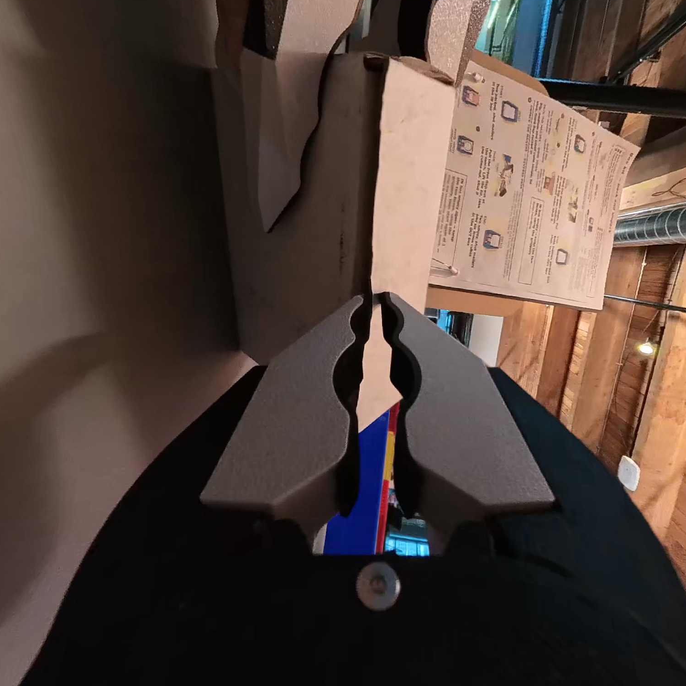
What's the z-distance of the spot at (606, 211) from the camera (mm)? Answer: around 595 millimetres
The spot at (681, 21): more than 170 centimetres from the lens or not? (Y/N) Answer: Y
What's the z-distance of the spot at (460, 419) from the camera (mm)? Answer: around 78 millimetres
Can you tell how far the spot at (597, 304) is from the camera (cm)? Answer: around 63.4 centimetres
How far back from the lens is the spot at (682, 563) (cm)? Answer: around 291.5 centimetres
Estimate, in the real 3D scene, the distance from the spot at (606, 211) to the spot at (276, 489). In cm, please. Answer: around 75.5 centimetres
